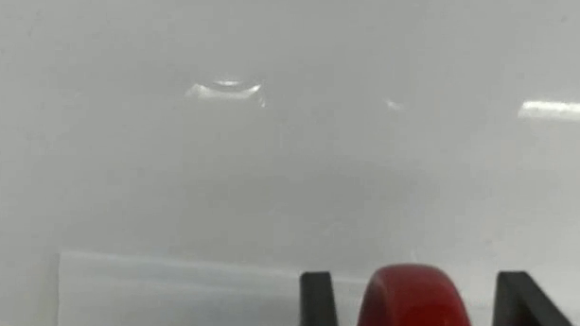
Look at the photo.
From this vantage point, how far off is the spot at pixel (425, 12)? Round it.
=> Around 21 cm
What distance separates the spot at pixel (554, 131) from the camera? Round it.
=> Around 21 cm
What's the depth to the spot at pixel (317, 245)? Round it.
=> Around 22 cm
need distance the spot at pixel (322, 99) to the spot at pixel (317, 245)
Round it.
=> Around 5 cm
